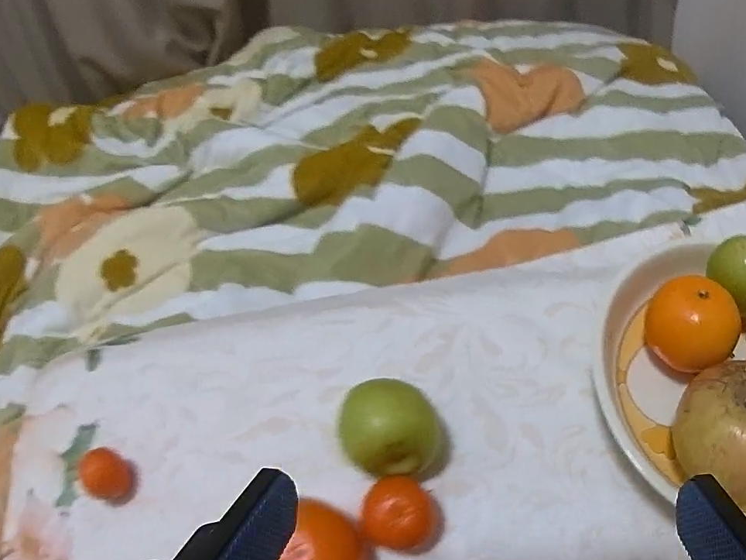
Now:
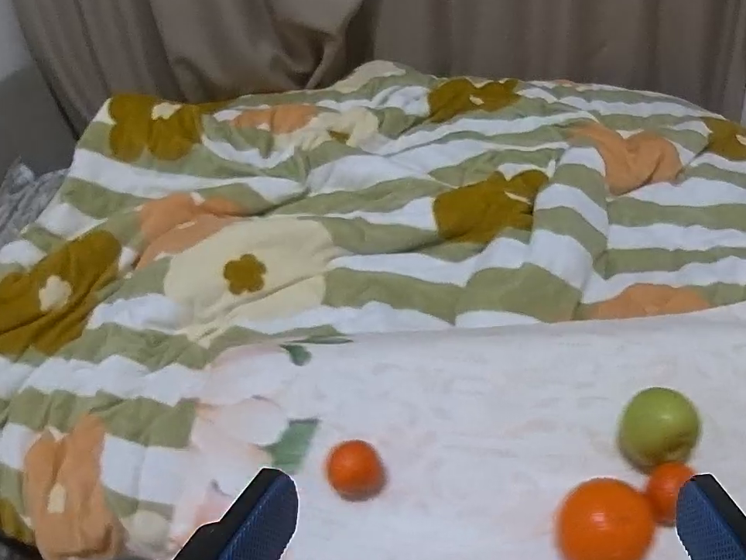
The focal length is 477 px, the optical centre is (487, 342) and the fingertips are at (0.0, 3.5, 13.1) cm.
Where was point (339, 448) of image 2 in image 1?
[89, 455]
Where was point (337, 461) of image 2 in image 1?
[86, 467]
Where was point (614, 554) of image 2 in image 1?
out of view
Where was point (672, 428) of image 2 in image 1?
[386, 436]
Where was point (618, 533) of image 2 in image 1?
out of view
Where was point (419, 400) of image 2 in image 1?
[171, 401]
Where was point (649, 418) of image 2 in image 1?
[361, 424]
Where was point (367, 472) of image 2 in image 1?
[113, 477]
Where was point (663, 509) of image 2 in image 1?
[378, 535]
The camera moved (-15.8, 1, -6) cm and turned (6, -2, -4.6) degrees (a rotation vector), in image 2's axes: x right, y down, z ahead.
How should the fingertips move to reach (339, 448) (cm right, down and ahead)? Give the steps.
Same point in image 1: (89, 455)
Lens distortion: too large to triangulate
Estimated depth ~ 27.1 cm
Right of the camera ~ -8.9 cm
Down from the camera ~ 6.4 cm
From the fingertips = (right, down, depth) - fingertips = (-8.9, 6.4, 27.1) - (0.0, 3.5, 13.1) = (-8.9, 2.9, 14.0) cm
If I closed now, would that point be between the fingertips? no
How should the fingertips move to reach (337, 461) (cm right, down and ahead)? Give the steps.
Same point in image 1: (86, 467)
Lens distortion: too large to triangulate
Estimated depth ~ 26.7 cm
Right of the camera ~ -8.9 cm
Down from the camera ~ 7.0 cm
From the fingertips = (right, down, depth) - fingertips = (-8.9, 7.0, 26.7) - (0.0, 3.5, 13.1) = (-8.9, 3.5, 13.6) cm
If I closed now, would that point be between the fingertips? no
